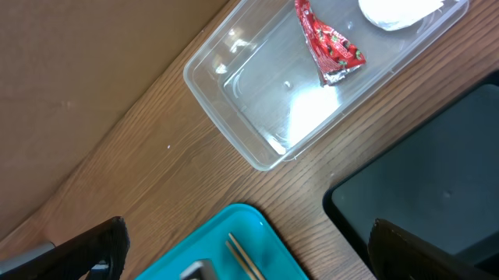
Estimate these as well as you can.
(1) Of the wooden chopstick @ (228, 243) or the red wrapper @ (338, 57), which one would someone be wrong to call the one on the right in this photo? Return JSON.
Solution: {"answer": "the wooden chopstick"}
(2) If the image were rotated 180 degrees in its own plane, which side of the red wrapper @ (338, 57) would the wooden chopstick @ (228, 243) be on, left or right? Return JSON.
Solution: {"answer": "right"}
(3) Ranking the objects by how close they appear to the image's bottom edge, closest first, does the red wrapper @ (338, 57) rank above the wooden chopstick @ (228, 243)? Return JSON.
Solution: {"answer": "no"}
